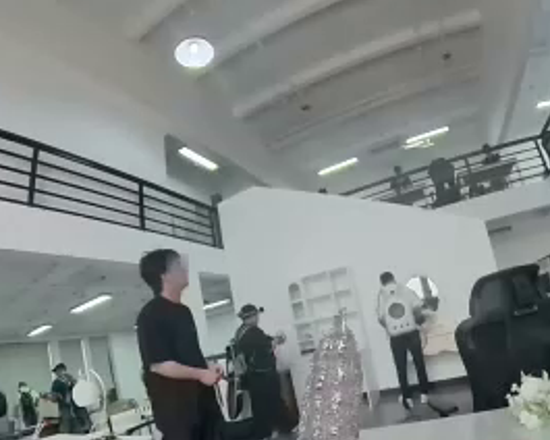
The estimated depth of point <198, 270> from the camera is four hundred sixty-one centimetres.
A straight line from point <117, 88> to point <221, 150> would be two hundred two centimetres long.
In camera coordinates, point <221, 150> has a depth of five hundred eighty-six centimetres.
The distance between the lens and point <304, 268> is four hundred forty-two centimetres.
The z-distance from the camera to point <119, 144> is four hundred twenty-nine centimetres.
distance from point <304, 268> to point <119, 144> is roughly three hundred six centimetres
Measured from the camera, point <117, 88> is four hundred forty-five centimetres away.
